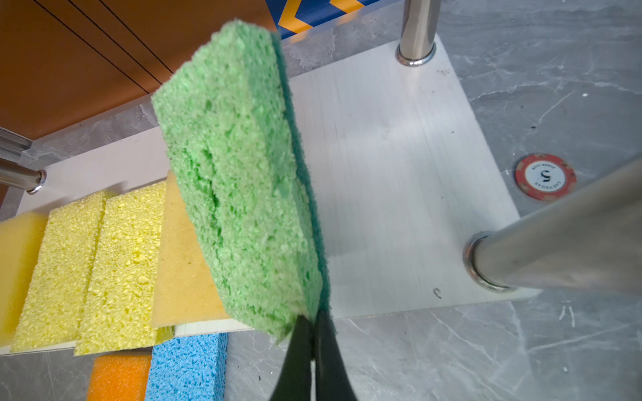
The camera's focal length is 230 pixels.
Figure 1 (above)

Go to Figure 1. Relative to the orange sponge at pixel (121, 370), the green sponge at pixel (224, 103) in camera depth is closer.
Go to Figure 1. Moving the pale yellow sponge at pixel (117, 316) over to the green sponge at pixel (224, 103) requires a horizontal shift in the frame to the right.
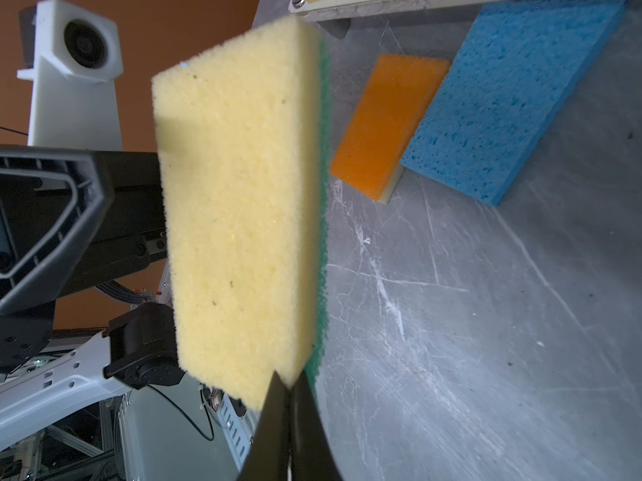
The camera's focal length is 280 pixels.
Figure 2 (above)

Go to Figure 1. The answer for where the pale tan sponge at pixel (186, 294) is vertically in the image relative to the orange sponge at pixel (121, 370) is up.
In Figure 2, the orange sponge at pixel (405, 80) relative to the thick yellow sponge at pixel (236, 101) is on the right.
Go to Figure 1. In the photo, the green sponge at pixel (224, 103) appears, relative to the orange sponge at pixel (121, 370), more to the right.
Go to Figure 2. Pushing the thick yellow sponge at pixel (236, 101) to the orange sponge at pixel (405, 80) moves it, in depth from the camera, farther
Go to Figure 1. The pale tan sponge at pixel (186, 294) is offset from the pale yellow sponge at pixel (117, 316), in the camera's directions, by 6.2 cm to the right, 2.3 cm up and 1.7 cm back.
